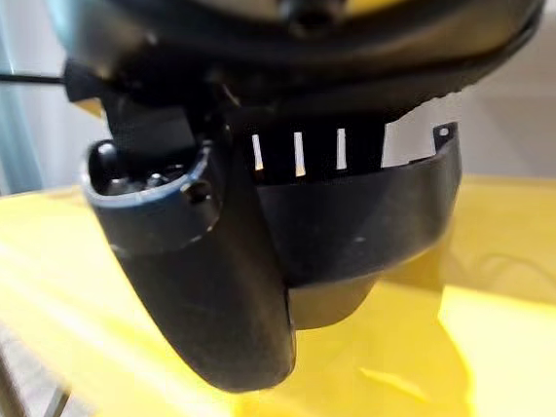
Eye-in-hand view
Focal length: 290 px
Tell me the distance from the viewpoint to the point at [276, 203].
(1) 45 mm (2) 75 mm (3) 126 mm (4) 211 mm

2

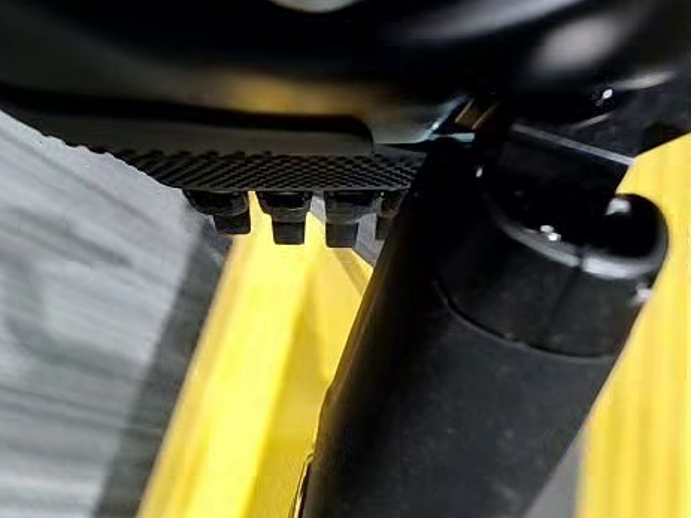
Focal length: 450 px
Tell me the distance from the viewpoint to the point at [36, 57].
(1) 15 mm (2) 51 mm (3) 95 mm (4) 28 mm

2

